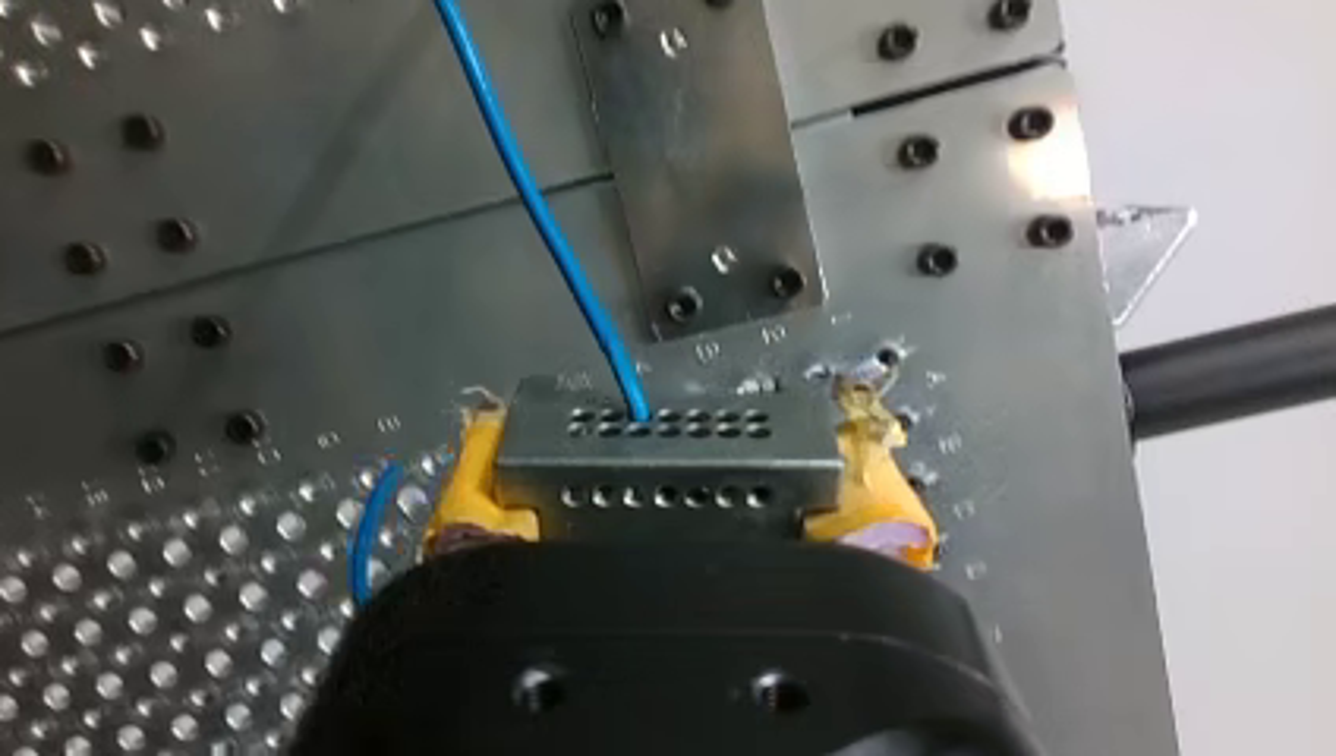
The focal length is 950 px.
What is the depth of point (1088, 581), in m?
0.302
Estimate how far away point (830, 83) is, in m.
0.277
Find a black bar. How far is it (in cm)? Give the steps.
Position in the image: (1246, 370)
Endpoints: (1225, 333), (1243, 413)
Size in the image = √((1243 - 1225)² + (413 - 333)²) = 82 px
True size ≈ 3.0 cm
Distance = focal length × true size / size in the image = 950 × 3.0 / 82 = 34.8 cm
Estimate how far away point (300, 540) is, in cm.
31.8
